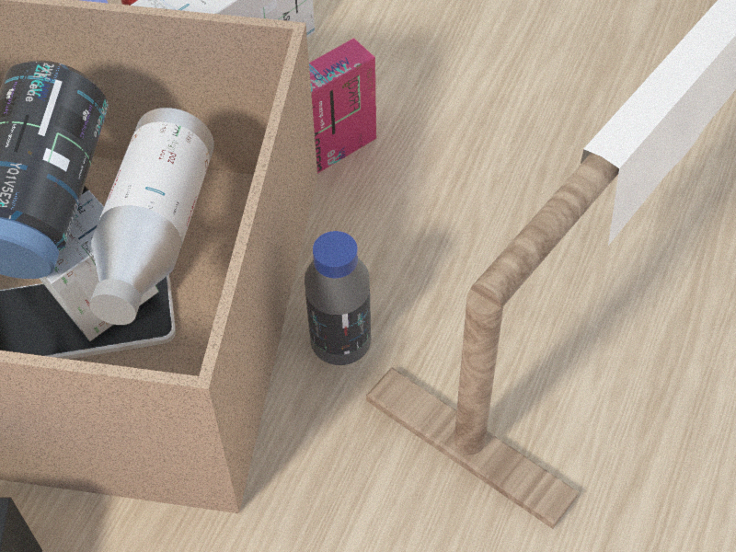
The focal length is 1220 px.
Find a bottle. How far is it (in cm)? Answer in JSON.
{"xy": [148, 211], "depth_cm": 79.8}
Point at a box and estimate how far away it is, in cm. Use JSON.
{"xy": [343, 102], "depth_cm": 96.1}
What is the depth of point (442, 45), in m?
1.088
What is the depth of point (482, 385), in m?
0.765
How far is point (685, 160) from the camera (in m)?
1.007
